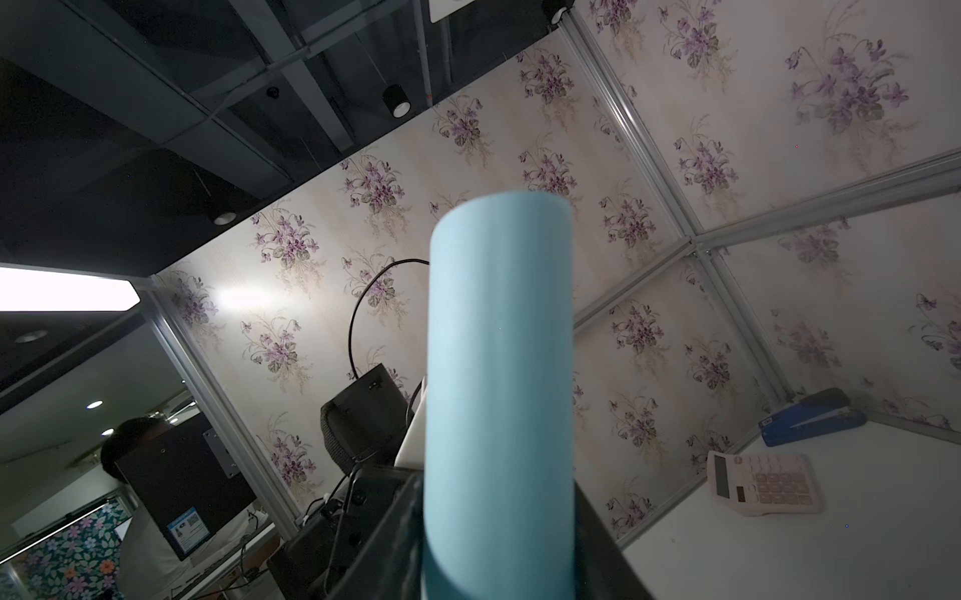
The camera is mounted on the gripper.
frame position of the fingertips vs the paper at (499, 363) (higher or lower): lower
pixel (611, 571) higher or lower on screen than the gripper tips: lower
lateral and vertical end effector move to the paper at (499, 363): 3 millimeters to the right, then 46 millimeters up
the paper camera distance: 69 millimeters
